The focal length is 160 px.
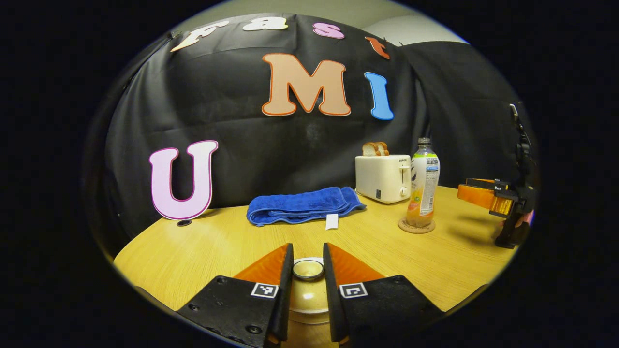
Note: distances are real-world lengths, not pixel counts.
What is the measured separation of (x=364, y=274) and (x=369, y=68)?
2.487ft

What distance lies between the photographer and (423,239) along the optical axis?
196 mm

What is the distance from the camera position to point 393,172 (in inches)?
13.99

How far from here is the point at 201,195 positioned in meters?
0.380

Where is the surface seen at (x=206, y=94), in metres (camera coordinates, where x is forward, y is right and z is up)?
(0.345, -0.323, 0.289)

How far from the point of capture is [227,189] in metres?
0.449

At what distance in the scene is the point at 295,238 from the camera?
0.270 metres

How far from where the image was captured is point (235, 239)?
26.5cm

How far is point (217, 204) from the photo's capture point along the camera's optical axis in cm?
45.0

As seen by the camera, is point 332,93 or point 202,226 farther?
point 332,93

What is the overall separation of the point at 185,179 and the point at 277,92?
43.7 cm

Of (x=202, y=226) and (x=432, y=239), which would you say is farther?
(x=202, y=226)

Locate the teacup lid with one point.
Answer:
(308,268)

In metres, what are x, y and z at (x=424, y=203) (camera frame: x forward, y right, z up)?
(0.214, 0.203, -0.055)

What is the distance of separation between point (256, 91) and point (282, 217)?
0.427 metres

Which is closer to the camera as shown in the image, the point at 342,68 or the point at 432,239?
the point at 432,239

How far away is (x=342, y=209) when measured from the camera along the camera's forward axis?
36.2 centimetres

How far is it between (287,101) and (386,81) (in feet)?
1.571
